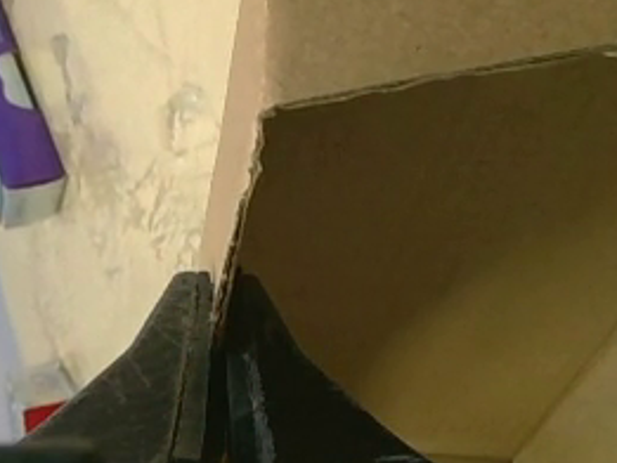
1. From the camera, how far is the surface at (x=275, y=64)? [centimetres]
8.8cm
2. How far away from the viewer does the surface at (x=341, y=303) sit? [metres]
0.199m
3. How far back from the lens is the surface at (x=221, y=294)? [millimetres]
125mm
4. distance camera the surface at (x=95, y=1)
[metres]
0.460m
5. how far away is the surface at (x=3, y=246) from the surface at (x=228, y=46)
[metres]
0.492m
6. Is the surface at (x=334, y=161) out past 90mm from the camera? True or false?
True
